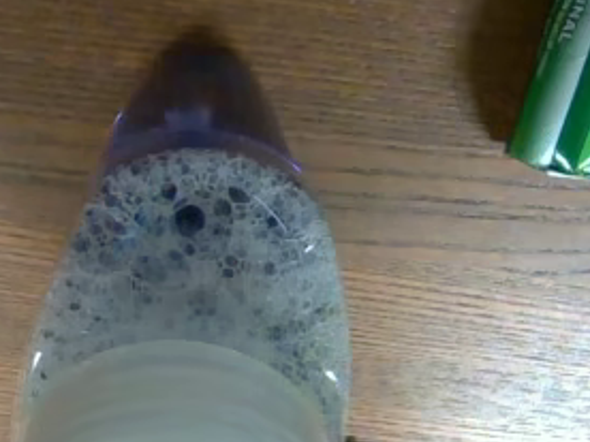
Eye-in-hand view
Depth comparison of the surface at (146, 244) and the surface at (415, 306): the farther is the surface at (415, 306).
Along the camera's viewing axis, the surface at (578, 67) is 0.168 metres out.
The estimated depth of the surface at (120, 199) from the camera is 0.083 metres.
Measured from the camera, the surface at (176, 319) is 0.078 metres away.
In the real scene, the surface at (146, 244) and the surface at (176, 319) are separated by 0.010 metres, point to point.
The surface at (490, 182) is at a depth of 0.203 metres.
